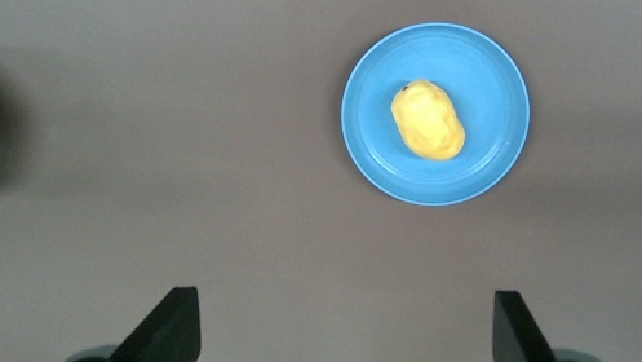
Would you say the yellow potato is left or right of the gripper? right
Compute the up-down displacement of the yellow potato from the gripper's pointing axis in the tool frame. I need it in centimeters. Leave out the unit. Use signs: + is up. 0.9
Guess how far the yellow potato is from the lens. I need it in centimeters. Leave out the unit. 50.7
